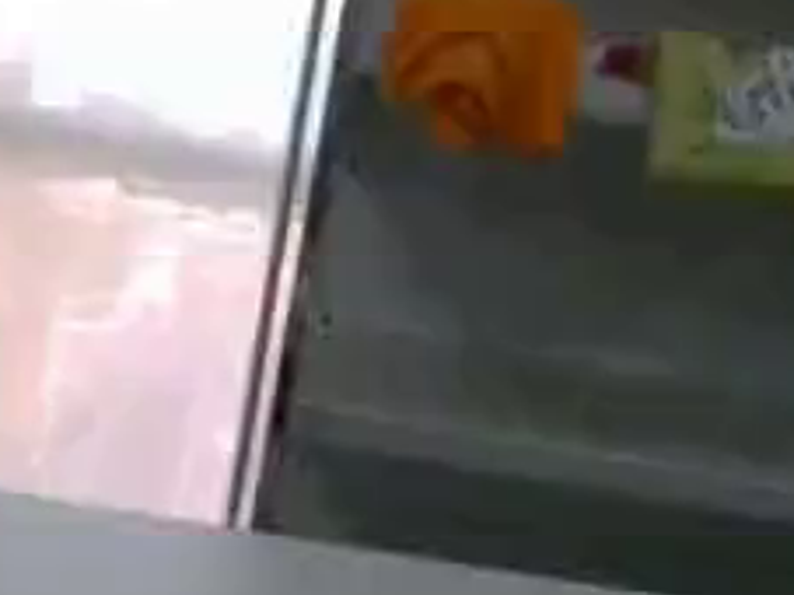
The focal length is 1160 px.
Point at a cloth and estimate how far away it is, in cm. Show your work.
Location: (480, 43)
Edge pixels: (382, 59), (578, 71)
Span in pixels = sqrt((578 - 382)^2 + (71 - 59)^2) = 196 px
Actual span ≈ 18.6 cm
Depth = focal length * actual span / span in pixels = 1160 * 18.6 / 196 = 110.1 cm
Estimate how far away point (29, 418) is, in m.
1.787
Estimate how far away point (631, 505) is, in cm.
155.1
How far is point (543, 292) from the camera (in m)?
1.526
